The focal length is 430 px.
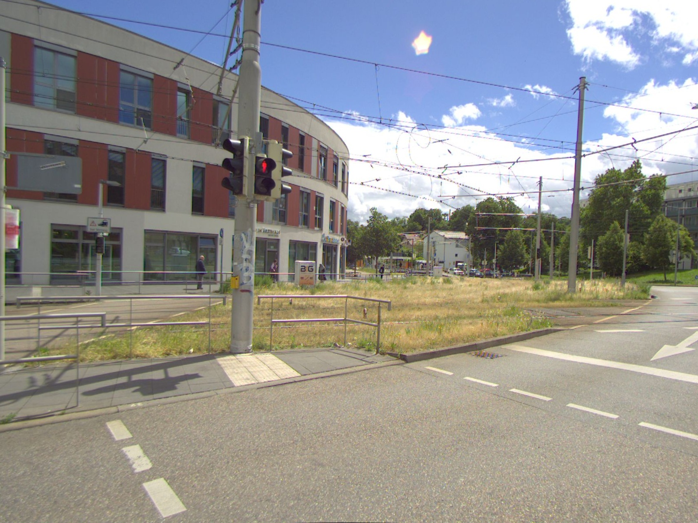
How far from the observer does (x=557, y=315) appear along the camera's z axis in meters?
12.5

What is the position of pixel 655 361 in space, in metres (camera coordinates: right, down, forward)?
(4.91, 1.54, 6.87)

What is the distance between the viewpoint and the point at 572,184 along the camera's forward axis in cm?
2135

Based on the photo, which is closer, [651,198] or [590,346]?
[590,346]

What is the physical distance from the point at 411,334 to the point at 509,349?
179 centimetres

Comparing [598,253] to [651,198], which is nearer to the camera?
[598,253]

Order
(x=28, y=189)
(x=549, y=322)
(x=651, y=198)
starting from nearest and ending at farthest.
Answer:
(x=28, y=189) → (x=549, y=322) → (x=651, y=198)

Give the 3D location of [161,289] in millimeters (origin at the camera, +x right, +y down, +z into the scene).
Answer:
(-8573, 1217, 19599)

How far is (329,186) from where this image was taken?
37.5 metres

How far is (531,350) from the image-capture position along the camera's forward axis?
24.9ft

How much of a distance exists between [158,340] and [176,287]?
552 inches

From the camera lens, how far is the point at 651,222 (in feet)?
198

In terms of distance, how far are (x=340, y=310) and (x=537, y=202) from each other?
39505 millimetres

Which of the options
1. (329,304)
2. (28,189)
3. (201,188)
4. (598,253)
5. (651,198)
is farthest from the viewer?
(651,198)

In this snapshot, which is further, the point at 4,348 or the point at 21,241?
the point at 21,241

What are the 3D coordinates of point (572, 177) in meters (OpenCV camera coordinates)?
(11.09, -4.03, 21.38)

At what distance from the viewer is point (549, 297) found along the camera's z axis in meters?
17.9

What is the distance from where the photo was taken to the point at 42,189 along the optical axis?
5920 mm

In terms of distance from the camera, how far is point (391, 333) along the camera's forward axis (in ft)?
27.4

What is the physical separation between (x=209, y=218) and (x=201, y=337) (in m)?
19.1

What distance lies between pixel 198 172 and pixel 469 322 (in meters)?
20.0

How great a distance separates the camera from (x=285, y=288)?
20053mm

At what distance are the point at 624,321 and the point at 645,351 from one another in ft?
13.9
